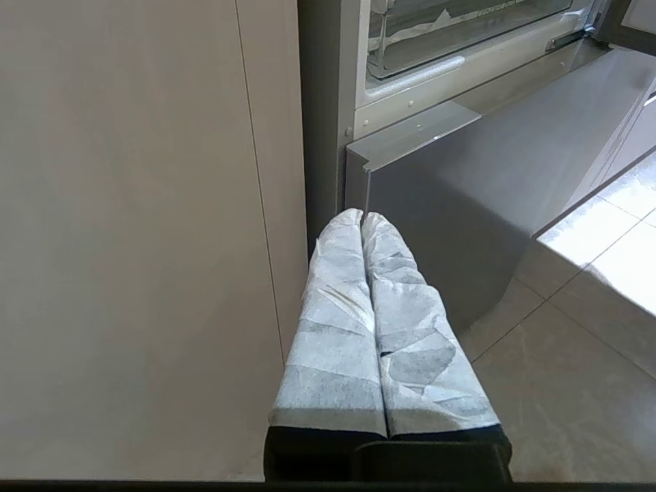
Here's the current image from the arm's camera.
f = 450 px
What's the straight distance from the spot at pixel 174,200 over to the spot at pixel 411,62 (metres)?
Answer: 0.343 m
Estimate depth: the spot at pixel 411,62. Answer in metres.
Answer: 0.571 m
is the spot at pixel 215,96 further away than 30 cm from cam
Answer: yes
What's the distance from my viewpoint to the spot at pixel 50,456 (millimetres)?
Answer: 555 mm
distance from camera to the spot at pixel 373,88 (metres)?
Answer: 0.546 m
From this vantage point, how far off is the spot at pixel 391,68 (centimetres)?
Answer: 55.2 cm
